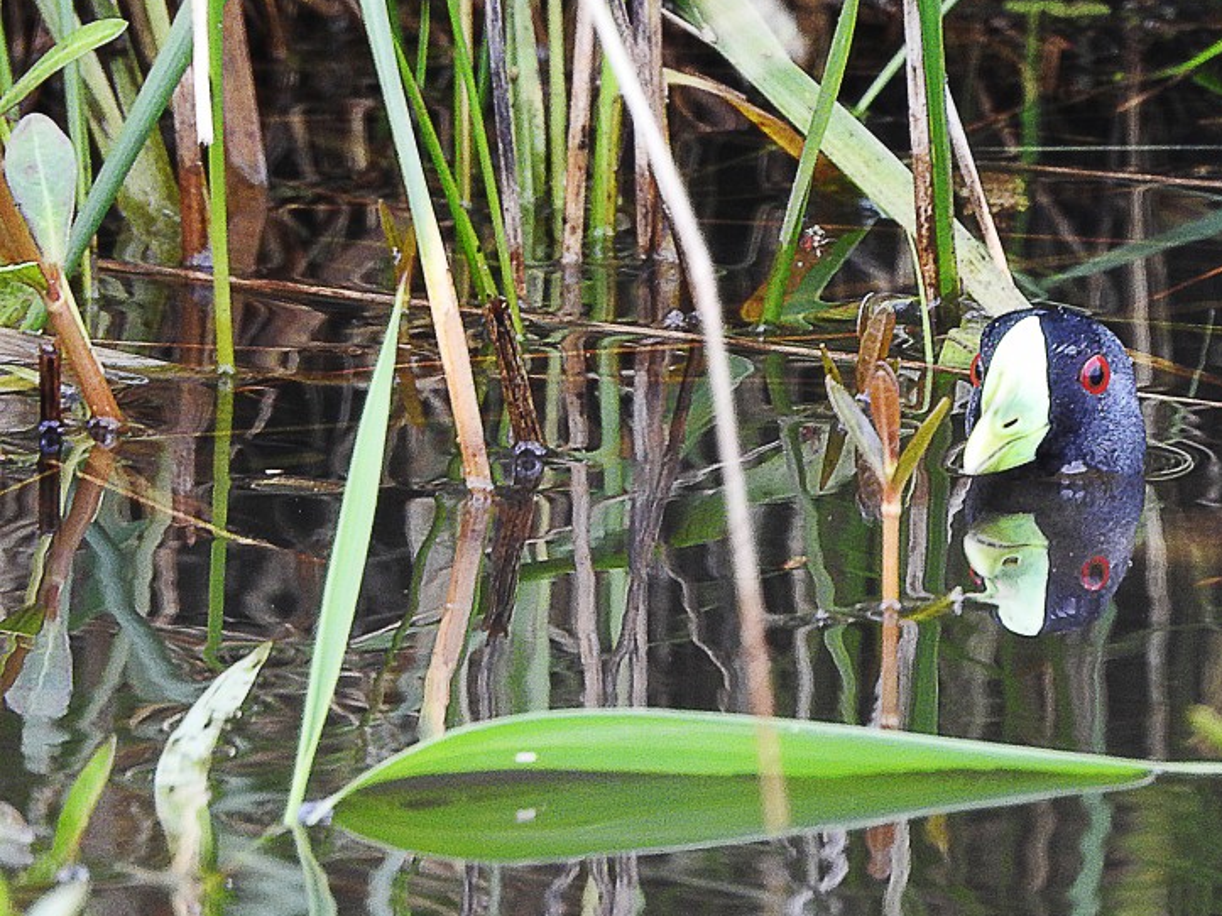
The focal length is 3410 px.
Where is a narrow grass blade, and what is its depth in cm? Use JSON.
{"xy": [347, 553], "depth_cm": 64.2}
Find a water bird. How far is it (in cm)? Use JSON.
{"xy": [1053, 396], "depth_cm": 81.7}
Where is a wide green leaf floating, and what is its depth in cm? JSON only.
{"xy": [685, 781], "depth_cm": 65.2}
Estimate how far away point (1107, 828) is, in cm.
64.5
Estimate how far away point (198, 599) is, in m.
0.743
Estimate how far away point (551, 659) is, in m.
0.717
